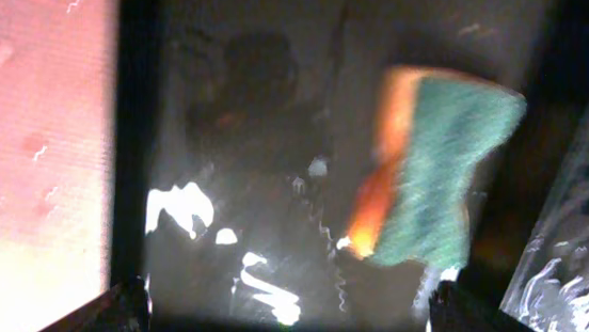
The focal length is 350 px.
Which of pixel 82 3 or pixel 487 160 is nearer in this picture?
pixel 82 3

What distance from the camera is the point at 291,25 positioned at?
0.506ft

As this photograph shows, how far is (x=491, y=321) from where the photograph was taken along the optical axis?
0.221ft

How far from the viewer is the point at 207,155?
0.167 metres

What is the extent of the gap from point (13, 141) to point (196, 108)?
8.6 cm

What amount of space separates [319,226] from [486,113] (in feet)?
0.312

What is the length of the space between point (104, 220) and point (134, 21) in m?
0.097

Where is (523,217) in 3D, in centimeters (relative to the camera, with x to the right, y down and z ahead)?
(13.2, 3.0, 19.9)

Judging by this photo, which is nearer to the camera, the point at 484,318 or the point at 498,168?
the point at 484,318

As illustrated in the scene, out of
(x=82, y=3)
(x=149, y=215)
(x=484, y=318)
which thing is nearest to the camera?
(x=484, y=318)

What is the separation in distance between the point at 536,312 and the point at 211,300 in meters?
0.210

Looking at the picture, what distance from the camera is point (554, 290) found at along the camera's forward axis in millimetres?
221

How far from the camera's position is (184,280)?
18.7 cm

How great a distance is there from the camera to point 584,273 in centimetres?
21.9

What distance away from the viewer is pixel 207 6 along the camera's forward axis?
0.148 m

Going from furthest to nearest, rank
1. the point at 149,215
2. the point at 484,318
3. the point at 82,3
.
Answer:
the point at 149,215 → the point at 82,3 → the point at 484,318

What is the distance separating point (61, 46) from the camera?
147 millimetres

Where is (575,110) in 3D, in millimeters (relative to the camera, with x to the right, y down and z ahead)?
(148, -29, 183)

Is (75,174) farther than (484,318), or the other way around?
(75,174)

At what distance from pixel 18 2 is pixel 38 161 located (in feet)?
0.224

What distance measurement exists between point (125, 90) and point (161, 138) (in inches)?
1.03

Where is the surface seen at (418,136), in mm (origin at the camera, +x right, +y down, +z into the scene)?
(53, -13, 148)

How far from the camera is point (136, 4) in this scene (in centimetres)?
14.6
